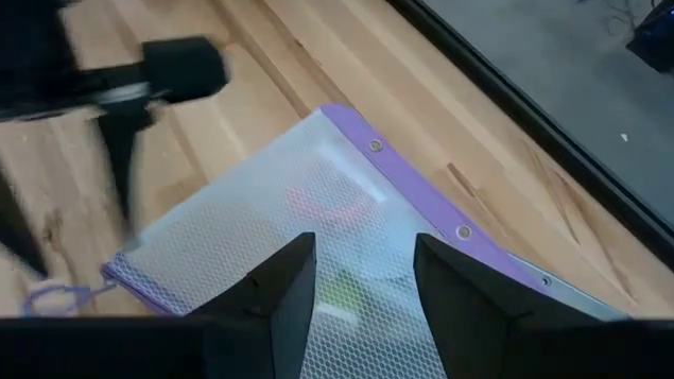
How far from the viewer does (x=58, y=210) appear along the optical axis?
29.2cm

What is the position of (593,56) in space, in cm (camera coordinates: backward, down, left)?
(-181.9, -70.4, -136.3)

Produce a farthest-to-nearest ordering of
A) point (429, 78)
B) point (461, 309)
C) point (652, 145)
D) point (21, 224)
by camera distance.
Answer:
point (652, 145) → point (429, 78) → point (21, 224) → point (461, 309)

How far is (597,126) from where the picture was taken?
5.259 feet

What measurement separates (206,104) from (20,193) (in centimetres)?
17.9

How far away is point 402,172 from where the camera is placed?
0.317 meters

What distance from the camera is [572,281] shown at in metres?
0.300

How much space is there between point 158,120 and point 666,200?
1930mm

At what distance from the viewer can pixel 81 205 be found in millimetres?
296

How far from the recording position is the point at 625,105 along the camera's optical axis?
167.9 centimetres

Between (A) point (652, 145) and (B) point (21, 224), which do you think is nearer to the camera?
(B) point (21, 224)

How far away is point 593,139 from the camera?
156.6 centimetres

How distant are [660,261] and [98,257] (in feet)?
1.623

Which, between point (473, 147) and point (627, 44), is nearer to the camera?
point (473, 147)

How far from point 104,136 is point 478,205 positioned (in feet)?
0.982

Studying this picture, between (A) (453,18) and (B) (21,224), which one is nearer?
(B) (21,224)

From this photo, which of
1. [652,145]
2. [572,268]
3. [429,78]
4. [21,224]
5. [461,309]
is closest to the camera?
[461,309]

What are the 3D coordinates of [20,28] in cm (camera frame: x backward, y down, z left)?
(-14.2, -6.8, 13.2)

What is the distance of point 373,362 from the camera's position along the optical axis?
0.793ft

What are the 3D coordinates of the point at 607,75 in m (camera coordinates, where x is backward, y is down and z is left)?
(-1.761, -0.583, -1.391)

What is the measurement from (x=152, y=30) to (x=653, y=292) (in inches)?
22.58

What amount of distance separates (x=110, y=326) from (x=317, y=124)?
0.971 feet

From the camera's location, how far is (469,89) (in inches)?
15.58
